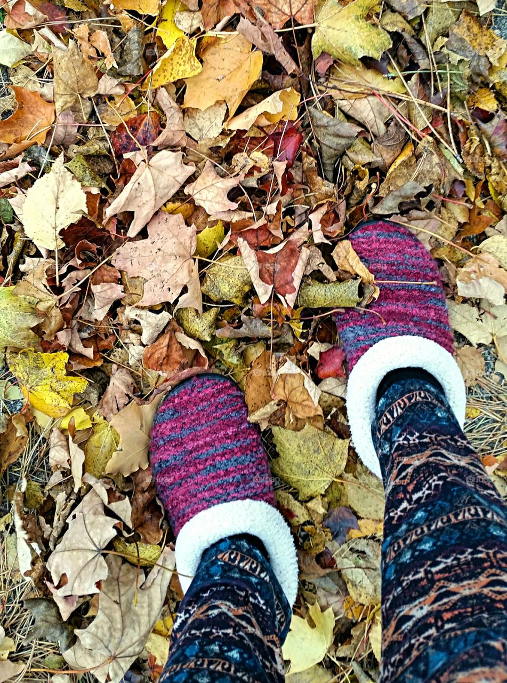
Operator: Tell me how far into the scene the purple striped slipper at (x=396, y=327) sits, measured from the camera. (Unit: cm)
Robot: 68.5 centimeters.
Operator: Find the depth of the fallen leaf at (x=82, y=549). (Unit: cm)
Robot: 66.2 centimeters.
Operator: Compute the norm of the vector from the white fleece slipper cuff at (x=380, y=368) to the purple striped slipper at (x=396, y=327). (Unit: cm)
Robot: 5.3 centimeters.
